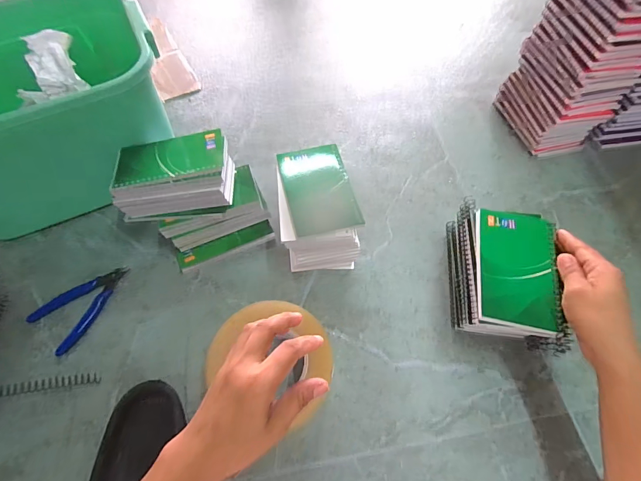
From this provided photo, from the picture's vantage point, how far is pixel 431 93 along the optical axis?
2.246 ft

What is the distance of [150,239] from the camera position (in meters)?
0.547

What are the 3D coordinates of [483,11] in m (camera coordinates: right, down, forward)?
(0.360, -0.503, 0.831)

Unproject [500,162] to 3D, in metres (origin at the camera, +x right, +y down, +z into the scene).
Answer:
(0.287, -0.124, 0.599)

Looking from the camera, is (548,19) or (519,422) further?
(548,19)

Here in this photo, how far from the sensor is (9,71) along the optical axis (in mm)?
654

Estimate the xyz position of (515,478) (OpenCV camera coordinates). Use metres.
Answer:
(0.200, 0.244, 0.387)

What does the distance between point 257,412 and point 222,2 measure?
936mm

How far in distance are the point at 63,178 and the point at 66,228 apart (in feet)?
0.269

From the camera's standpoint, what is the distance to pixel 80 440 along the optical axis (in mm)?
420

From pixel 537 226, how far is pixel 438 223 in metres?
0.140

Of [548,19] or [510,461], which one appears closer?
[510,461]

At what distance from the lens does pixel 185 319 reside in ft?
1.566

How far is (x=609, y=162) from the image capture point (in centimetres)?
59.0

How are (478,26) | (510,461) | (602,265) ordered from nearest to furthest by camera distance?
(602,265), (510,461), (478,26)

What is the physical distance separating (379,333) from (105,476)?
0.325 metres

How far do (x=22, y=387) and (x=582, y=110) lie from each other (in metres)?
0.812

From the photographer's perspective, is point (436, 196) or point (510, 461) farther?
point (436, 196)

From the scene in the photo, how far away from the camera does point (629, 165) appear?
588mm

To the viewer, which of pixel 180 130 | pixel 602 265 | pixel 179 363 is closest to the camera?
pixel 602 265

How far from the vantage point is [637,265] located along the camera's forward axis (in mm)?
502

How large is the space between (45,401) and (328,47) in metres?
0.767

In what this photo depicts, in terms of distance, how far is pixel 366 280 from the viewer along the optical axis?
1.627 feet
